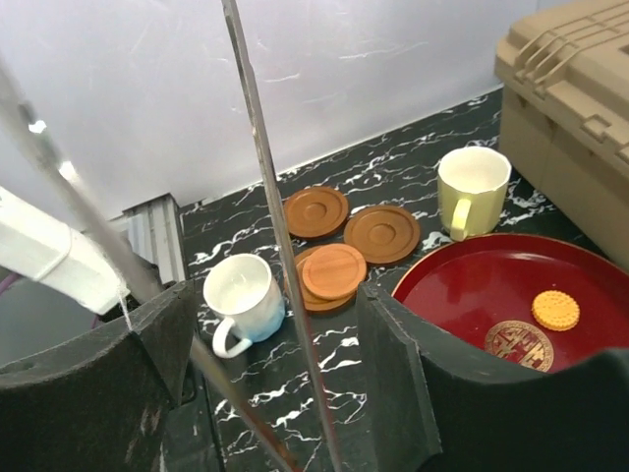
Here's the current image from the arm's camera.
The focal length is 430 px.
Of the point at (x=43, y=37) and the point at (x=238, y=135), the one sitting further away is the point at (x=238, y=135).
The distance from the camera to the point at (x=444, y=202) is 55.2 cm.
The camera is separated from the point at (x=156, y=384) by 10.3 cm.
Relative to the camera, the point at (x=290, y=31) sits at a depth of 65.5 cm.
